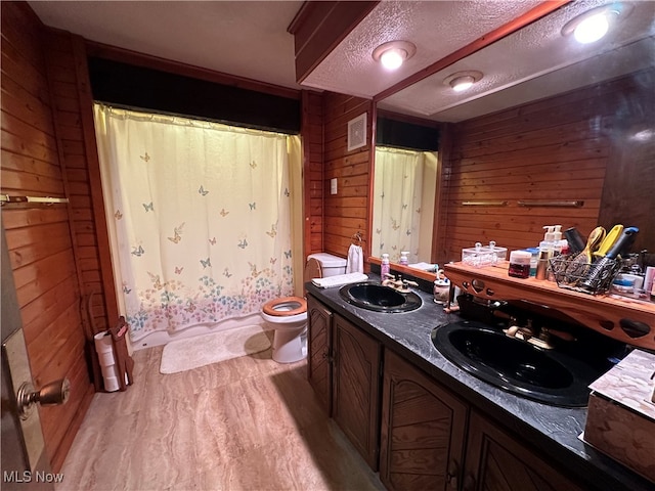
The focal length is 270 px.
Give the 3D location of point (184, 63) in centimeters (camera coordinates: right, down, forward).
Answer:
(-109, -139, 208)

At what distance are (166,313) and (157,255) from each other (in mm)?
548

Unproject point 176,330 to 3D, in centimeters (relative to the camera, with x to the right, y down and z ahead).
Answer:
(-141, 80, 254)

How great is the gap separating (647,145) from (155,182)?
2.82 meters

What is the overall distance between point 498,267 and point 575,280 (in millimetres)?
289

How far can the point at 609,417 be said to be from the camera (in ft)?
1.80

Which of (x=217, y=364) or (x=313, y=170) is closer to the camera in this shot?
(x=217, y=364)

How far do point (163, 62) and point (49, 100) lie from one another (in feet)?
2.50

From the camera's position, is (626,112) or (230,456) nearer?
(626,112)

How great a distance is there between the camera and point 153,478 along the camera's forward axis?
1.34 metres

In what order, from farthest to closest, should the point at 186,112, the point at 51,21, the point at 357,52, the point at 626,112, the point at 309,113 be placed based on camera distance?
the point at 309,113
the point at 186,112
the point at 51,21
the point at 357,52
the point at 626,112

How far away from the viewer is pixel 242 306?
2779 millimetres

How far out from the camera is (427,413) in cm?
95

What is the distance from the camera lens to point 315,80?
62.1 inches

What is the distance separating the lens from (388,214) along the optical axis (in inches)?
80.0

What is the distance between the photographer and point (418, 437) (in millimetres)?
1001

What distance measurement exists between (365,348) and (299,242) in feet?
5.73

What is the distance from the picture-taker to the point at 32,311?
128 centimetres

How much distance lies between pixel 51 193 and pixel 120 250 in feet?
2.15

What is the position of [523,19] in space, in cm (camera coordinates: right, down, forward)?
(75, -86, 104)

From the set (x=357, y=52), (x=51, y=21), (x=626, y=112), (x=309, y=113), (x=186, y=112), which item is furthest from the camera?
(x=309, y=113)

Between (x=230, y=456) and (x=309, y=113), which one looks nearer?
(x=230, y=456)

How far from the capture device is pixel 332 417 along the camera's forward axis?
166 centimetres
